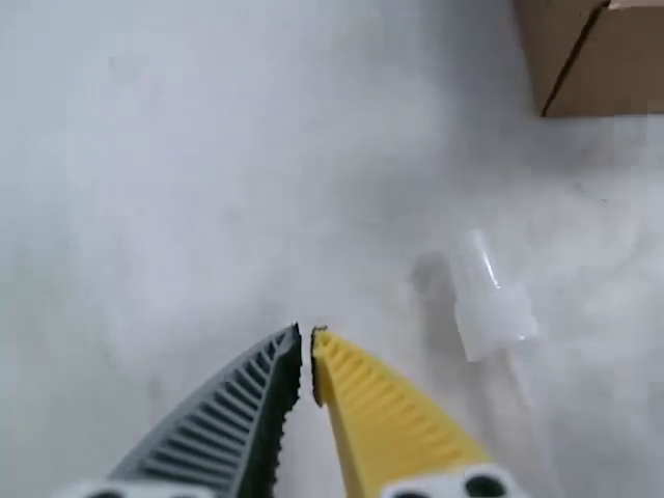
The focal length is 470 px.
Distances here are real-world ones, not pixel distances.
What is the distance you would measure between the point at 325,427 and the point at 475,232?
85mm

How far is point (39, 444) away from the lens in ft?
0.48

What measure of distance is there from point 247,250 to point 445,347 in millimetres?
77

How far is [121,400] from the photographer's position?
151 mm

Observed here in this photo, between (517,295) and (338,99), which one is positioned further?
(338,99)

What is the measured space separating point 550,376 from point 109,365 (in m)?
0.14

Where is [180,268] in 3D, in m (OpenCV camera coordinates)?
(-0.056, 0.007, 0.170)

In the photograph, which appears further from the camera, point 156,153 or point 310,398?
point 156,153

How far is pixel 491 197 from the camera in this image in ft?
0.58

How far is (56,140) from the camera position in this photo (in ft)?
0.64

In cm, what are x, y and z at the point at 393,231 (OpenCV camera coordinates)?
(2.2, -0.7, 17.2)

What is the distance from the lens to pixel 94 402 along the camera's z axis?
0.15 m

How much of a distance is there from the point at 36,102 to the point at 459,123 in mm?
180

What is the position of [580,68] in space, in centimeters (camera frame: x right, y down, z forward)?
(8.5, -6.2, 16.1)

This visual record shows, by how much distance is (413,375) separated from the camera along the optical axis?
5.95 inches

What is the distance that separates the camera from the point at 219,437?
0.287 feet

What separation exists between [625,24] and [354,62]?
0.10 meters

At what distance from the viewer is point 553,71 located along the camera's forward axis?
0.567 feet

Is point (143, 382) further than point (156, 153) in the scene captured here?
No

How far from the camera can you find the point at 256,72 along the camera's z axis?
0.674ft
